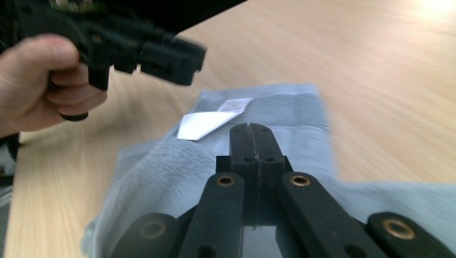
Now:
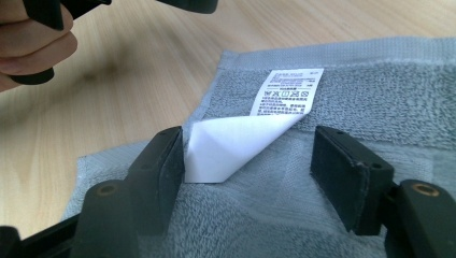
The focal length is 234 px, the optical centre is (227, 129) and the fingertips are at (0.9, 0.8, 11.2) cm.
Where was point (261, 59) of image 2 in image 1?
[222, 94]
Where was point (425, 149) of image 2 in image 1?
[286, 126]
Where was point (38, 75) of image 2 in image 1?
[79, 116]
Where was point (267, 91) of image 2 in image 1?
[224, 109]
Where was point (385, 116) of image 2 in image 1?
[273, 115]
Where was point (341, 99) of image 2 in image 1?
[257, 110]
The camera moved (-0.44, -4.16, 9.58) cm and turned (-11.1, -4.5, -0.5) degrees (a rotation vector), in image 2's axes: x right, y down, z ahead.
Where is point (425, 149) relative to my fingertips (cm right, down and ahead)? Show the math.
Match in image 1: (286, 126)
Lens distortion: small
Without the rotation = (286, 126) rotated by (11.1, 4.5, 0.5) degrees = (308, 80)
Disparity in x = 308 - 425 = -117 px
Pixels from centre = 308 - 227 = 81 px
Depth = (focal length * move right - pixels from centre * move ahead) / disparity = (234 * (-0.44) - 81 * 9.58) / (-117) = (-102.96 - 775.98) / (-117) = -878.94 / (-117) = 7.5 cm
Right of the camera = (x - centre x) * depth / focal length = (425 - 227) * 7.5 / 234 = 6.3 cm
Down from the camera = (y - centre y) * depth / focal length = (149 - 129) * 7.5 / 234 = 0.6 cm
Offset = (right, down, depth) - fingertips = (6.3, 0.6, 7.5) - (0.9, 0.8, 11.2) = (5.4, -0.2, -3.7) cm
Between the fingers? no
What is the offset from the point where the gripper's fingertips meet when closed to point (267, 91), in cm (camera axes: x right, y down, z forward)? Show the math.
Match in image 1: (224, 109)
Lens distortion: small
Without the rotation = (224, 109) rotated by (11.1, 4.5, 0.5) degrees = (243, 62)
Disparity in y = 62 - 91 = -29 px
Pixels from centre = 62 - 129 = -67 px
Depth = (focal length * move down - pixels from centre * move ahead) / disparity = (234 * (-4.16) - (-67) * 9.58) / (-29) = (-973.44 - (-641.86)) / (-29) = -331.58 / (-29) = 11.4 cm
Right of the camera = (x - centre x) * depth / focal length = (267 - 227) * 11.4 / 234 = 1.9 cm
Down from the camera = (y - centre y) * depth / focal length = (91 - 129) * 11.4 / 234 = -1.9 cm
Offset = (right, down, depth) - fingertips = (1.9, -1.9, 11.4) - (0.9, 0.8, 11.2) = (1.0, -2.7, 0.2) cm
Between the fingers? no
